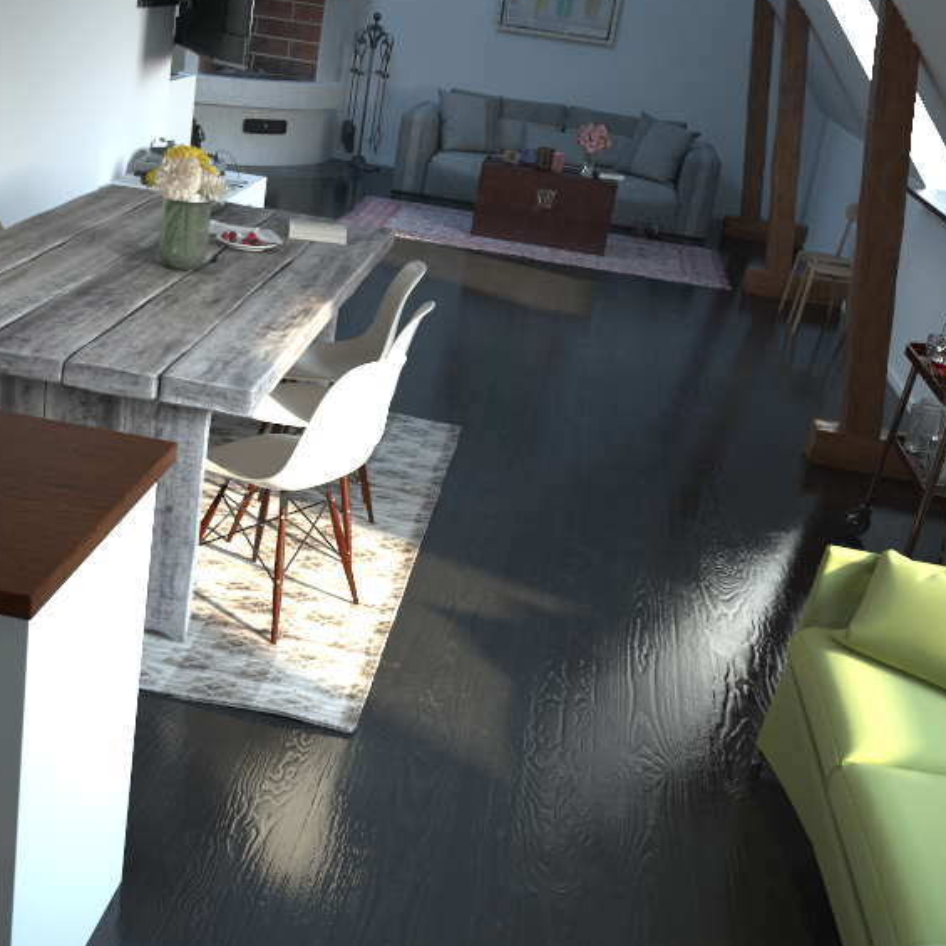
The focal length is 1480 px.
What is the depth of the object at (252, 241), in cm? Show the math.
Edges: (217, 239), (280, 242)
Real size ≈ 21.3 cm
Apparent size = sqrt((280 - 217)^2 + (242 - 239)^2) = 63 px
Distance = focal length * real size / apparent size = 1480 * 21.3 / 63 = 500.4 cm
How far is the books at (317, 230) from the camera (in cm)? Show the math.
Edges: (288, 227), (347, 233)
Real size ≈ 21.0 cm
Apparent size = sqrt((347 - 288)^2 + (233 - 227)^2) = 59 px
Distance = focal length * real size / apparent size = 1480 * 21.0 / 59 = 526.8 cm
